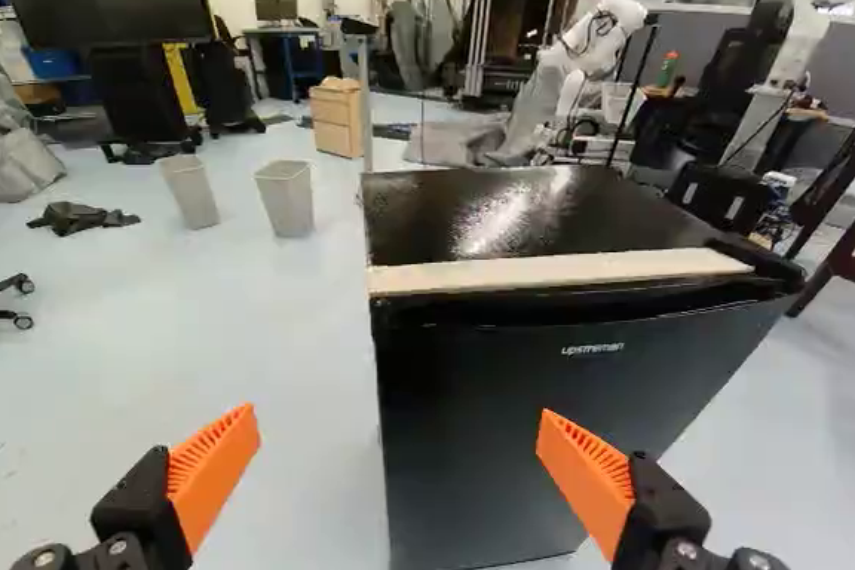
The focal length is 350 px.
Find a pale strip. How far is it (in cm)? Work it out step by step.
Location: (603, 267)
Endpoints: (367, 281), (736, 260)
Size in pixels = √((736 - 367)² + (281 - 260)²) = 370 px
Real size ≈ 42.5 cm
Distance = focal length · real size / size in pixels = 350 · 42.5 / 370 = 40.2 cm
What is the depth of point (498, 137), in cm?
360.3
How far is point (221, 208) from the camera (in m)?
2.683
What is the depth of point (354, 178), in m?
3.176
